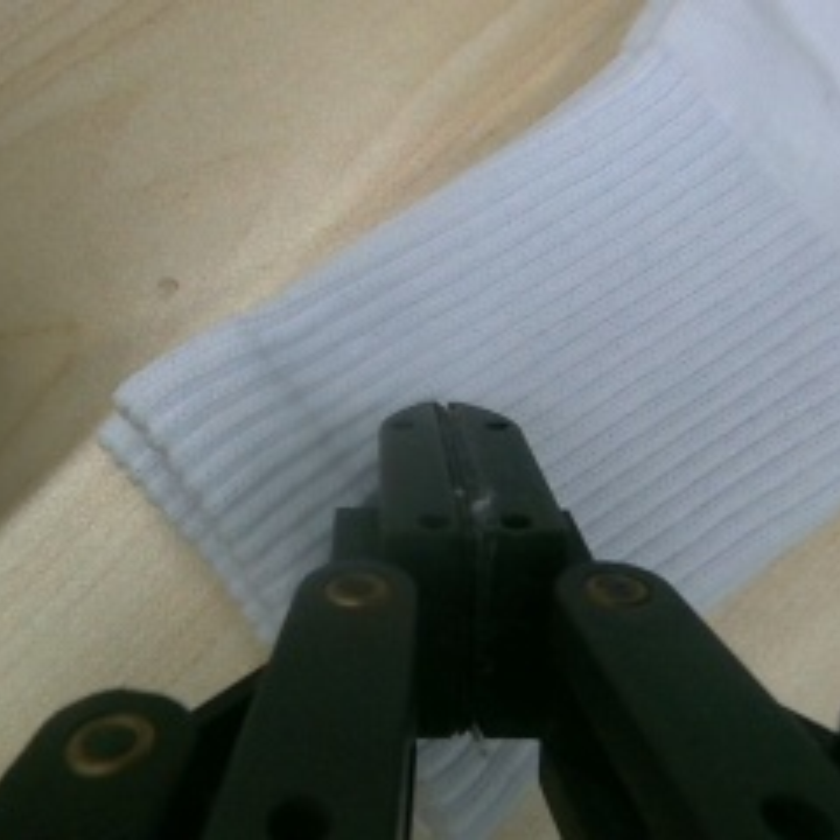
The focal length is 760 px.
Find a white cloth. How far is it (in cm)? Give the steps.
Pixel: (761, 281)
Edges: (550, 118), (780, 551)
Size in the image = √((780 - 550)² + (551 - 118)²) = 490 px
Real size ≈ 7.9 cm
Distance from the camera = focal length · real size / size in the image = 760 · 7.9 / 490 = 12.3 cm
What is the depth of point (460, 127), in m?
0.122
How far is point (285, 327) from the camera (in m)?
0.114
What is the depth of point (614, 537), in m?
0.114
